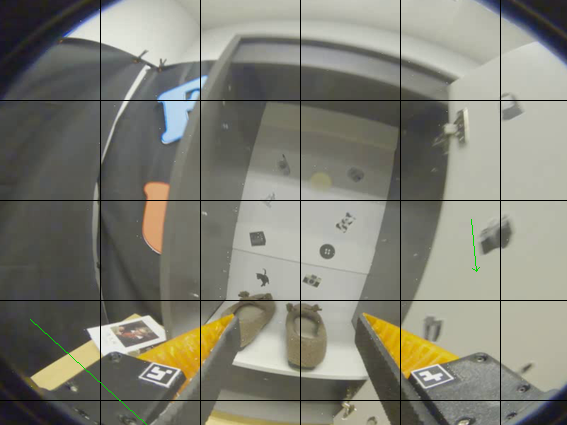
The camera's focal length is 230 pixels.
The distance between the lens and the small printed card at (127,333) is 496mm.
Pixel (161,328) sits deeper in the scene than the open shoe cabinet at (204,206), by 238mm.
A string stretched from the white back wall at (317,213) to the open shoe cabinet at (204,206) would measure 289mm.
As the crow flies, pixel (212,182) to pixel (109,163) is 901mm.
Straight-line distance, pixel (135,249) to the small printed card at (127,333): 467mm.
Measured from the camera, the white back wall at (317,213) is 558mm away.
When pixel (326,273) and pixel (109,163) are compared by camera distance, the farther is pixel (109,163).
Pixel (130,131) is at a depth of 849mm.
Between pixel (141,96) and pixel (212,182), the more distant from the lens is pixel (141,96).
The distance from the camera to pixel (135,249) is 857mm.
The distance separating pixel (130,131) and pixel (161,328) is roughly 999mm.
